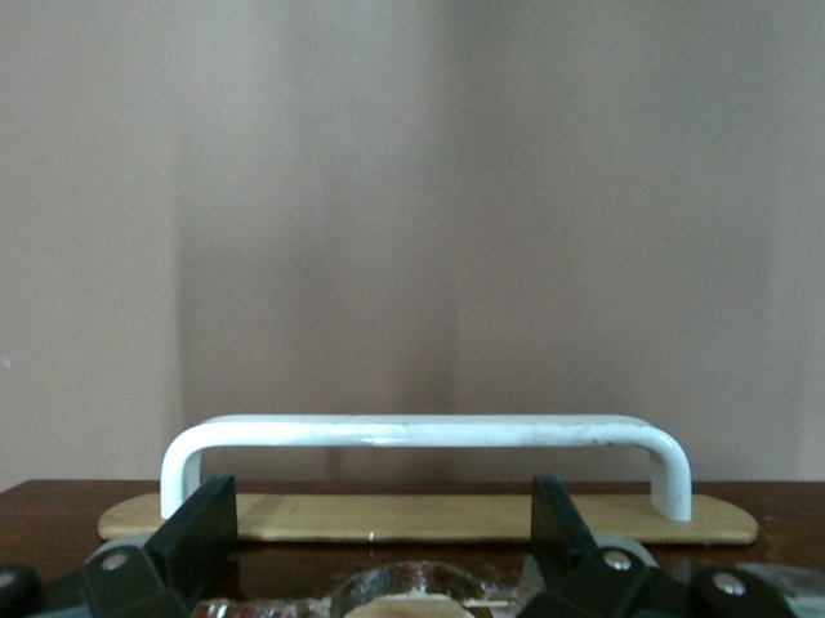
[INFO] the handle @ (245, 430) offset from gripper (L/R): 52 mm left
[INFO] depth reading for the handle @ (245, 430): 181 mm
